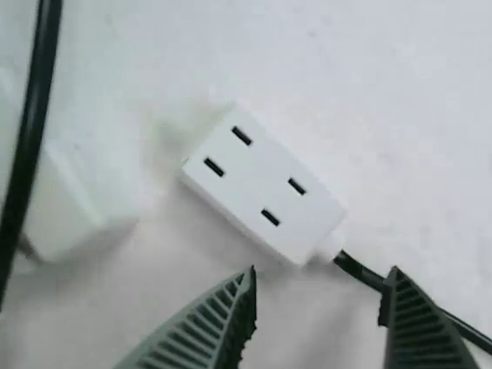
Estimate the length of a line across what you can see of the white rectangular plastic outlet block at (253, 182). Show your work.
Physical size: about 5.9 cm
Endpoints: (203, 136), (333, 258)
Apparent size = sqrt((333 - 203)^2 + (258 - 136)^2) = 178 px
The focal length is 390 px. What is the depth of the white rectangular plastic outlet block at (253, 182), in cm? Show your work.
Depth = focal length * physical size / apparent size = 390 * 5.9 / 178 = 12.9 cm
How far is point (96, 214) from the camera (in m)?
0.109
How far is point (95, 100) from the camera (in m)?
0.138
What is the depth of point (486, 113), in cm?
15.0
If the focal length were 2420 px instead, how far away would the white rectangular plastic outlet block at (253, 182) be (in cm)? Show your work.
Depth = focal length * physical size / apparent size = 2420 * 5.9 / 178 = 80.2 cm
